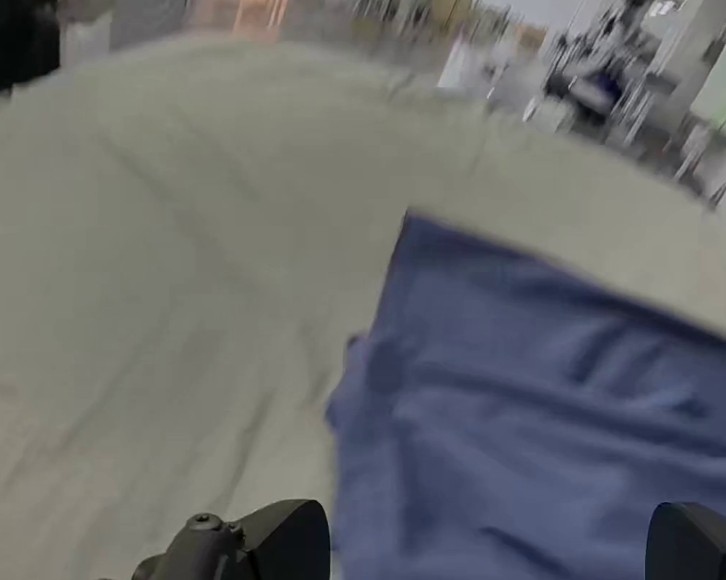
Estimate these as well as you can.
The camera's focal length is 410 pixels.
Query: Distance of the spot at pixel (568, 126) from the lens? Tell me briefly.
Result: About 278.3 centimetres.
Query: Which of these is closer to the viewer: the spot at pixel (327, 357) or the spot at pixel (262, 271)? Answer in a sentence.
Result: The spot at pixel (327, 357) sits closer.
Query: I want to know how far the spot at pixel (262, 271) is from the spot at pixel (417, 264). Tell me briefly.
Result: Approximately 11.6 centimetres.
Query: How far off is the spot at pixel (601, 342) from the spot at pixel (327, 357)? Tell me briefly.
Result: Looks like 21.9 centimetres.
